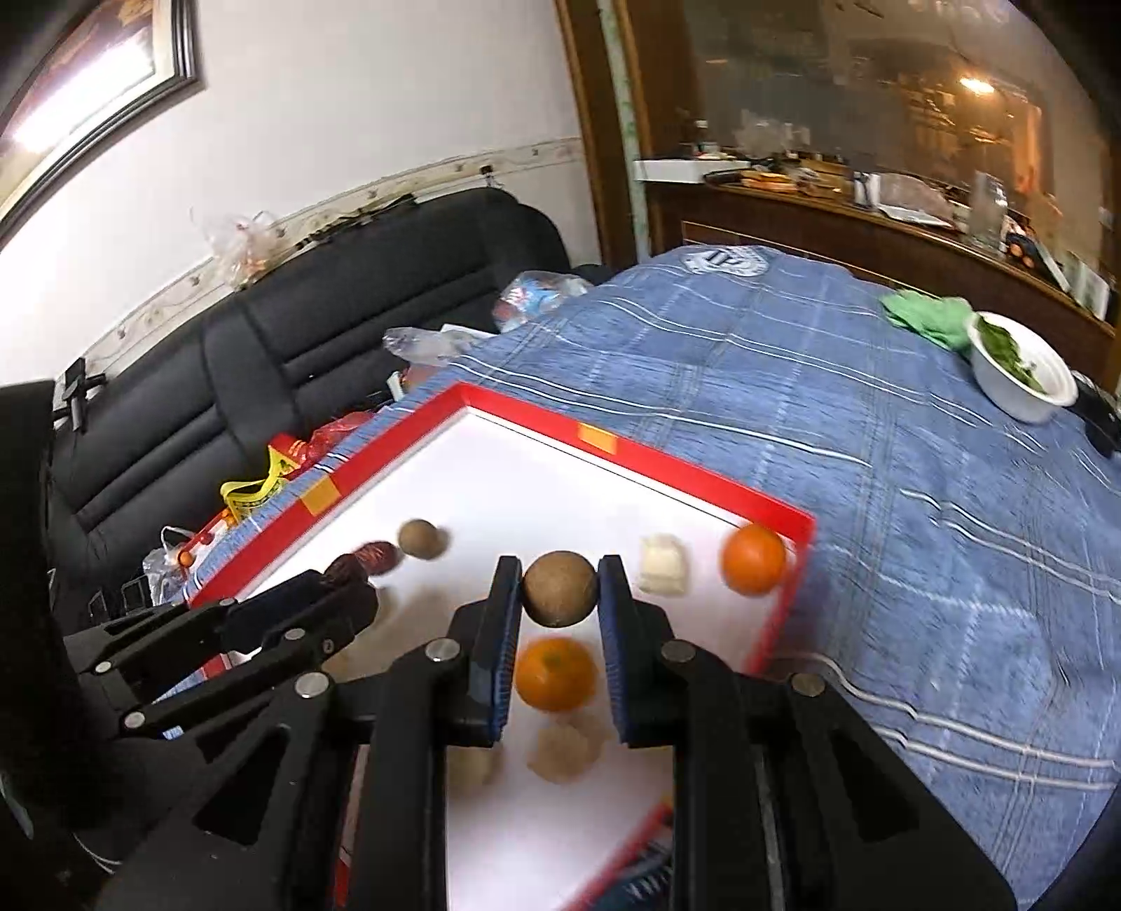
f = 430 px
- pale block pixel: (663, 565)
- blue plaid tablecloth (x, y): (876, 421)
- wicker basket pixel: no wicker basket in this image
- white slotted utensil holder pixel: not in this picture
